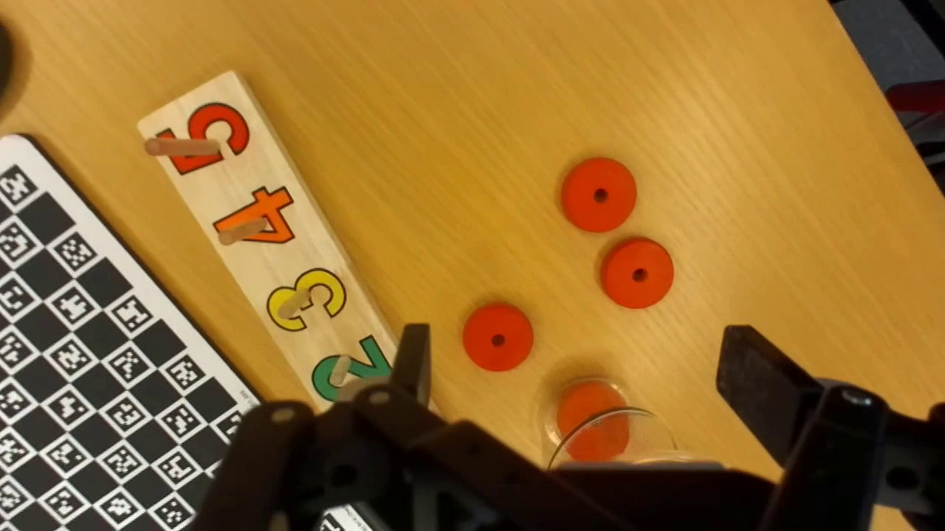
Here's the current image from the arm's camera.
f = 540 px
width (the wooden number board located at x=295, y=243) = 55 millimetres
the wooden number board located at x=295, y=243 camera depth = 267 millimetres
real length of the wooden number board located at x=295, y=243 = 161 millimetres
